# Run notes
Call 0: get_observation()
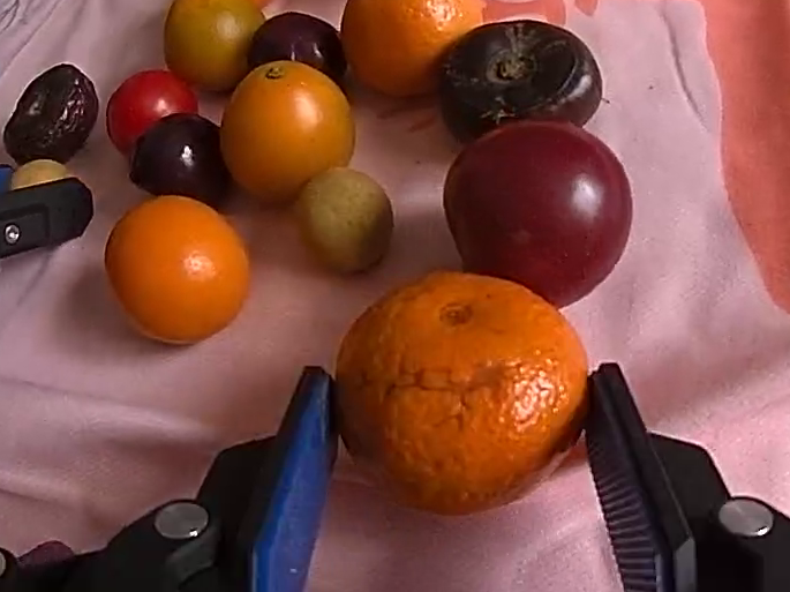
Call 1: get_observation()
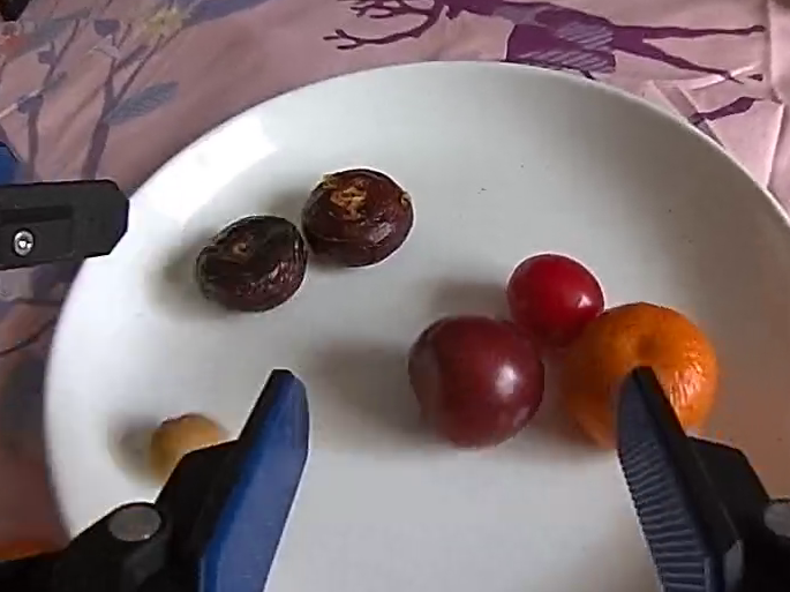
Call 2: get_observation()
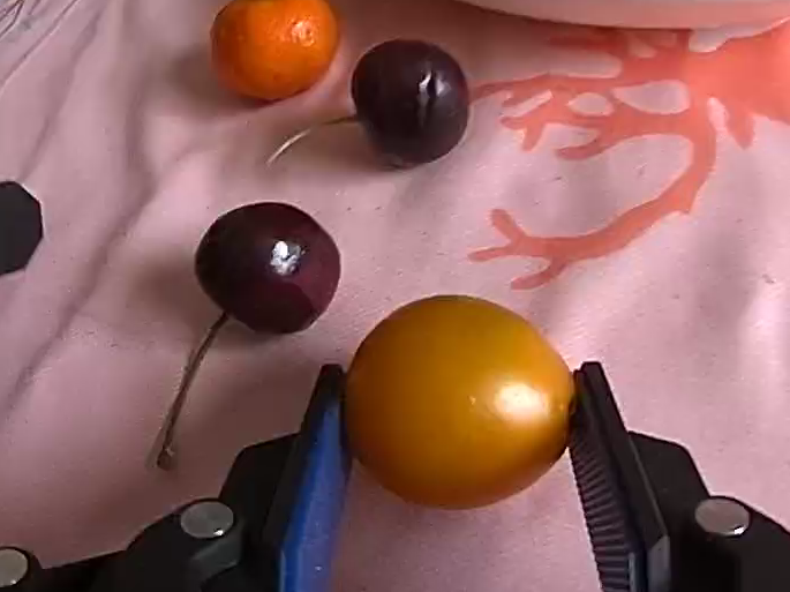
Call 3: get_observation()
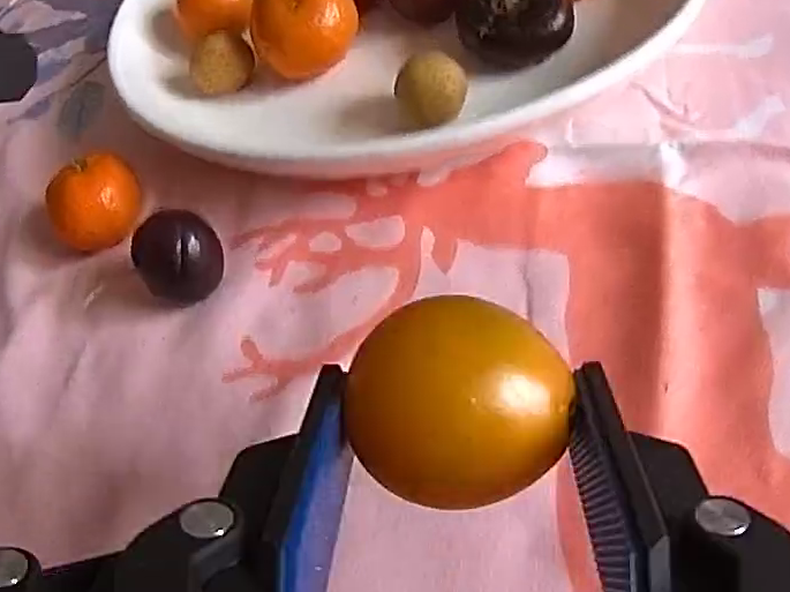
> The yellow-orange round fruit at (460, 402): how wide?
36 mm
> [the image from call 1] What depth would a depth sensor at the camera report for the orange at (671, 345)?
193 mm
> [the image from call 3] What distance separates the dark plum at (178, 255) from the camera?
196 mm
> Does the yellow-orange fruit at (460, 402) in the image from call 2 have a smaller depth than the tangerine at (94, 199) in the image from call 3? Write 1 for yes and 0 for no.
1
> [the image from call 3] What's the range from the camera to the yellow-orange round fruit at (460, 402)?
102 mm
